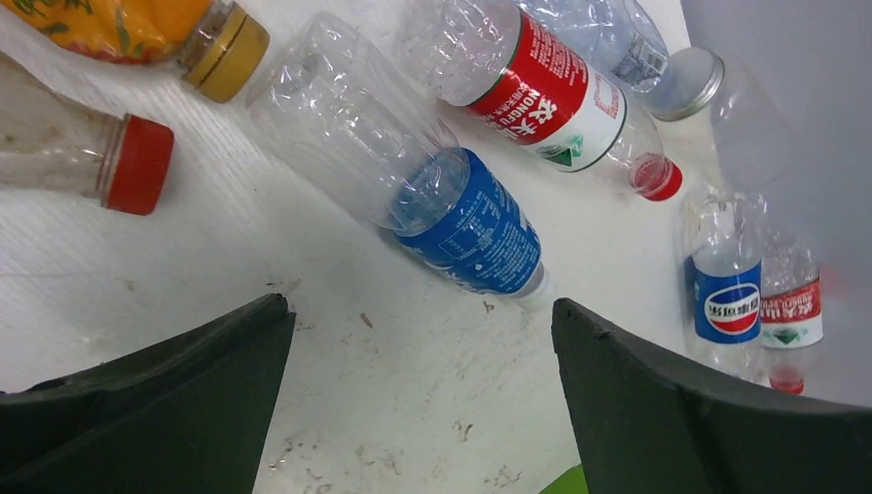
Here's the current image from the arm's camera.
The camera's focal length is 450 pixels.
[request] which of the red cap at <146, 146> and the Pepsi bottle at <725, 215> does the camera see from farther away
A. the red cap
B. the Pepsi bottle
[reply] B
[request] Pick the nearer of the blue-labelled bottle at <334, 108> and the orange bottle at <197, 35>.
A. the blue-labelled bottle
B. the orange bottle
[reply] B
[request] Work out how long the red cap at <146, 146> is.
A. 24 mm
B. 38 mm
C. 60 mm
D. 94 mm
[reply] B
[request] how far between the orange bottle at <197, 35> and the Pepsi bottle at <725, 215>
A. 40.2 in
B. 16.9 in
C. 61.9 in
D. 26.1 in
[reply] B
